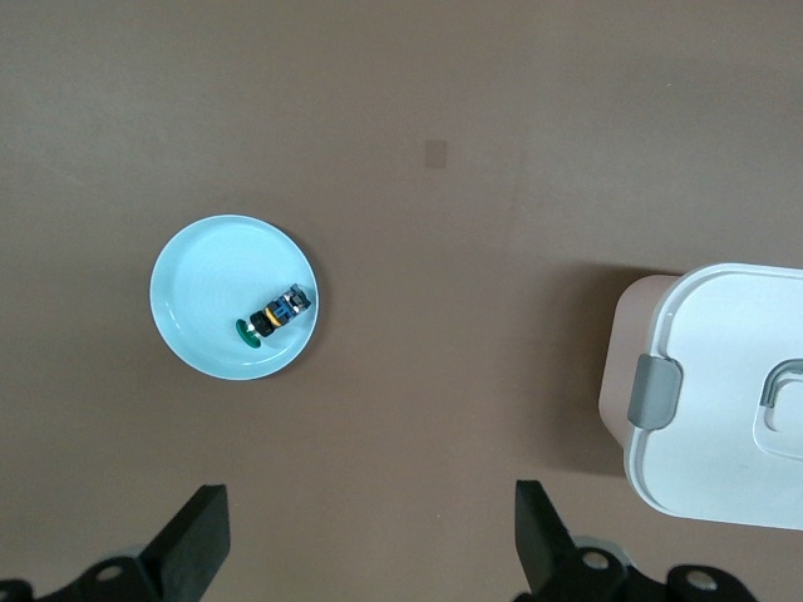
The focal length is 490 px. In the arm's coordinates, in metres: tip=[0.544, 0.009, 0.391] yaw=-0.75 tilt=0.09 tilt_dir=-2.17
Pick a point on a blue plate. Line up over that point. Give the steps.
Blue plate: pixel (227, 264)
Going straight down, the gripper lands at: (391, 299)
Error right in the picture ~ -0.182 m
Error up in the picture ~ 0.045 m
Picture right, in the arm's axes = (cos(yaw), sin(yaw)) = (cos(-0.75), sin(-0.75)) = (0.732, -0.682)
Picture up, in the arm's axes = (-sin(yaw), cos(yaw)) = (0.682, 0.732)
Move = error right * picture right + error up * picture up = -0.182 * (0.732, -0.682) + 0.045 * (0.682, 0.732) = (-0.103, 0.157) m
New position = tip + move = (0.544, 0.009) + (-0.103, 0.157) = (0.441, 0.166) m
Distance to move = sqrt((-0.103)**2 + 0.157**2) = 0.188 m
Lined up to begin with (within 0.02 m)? 0.188 >= 0.02, so no
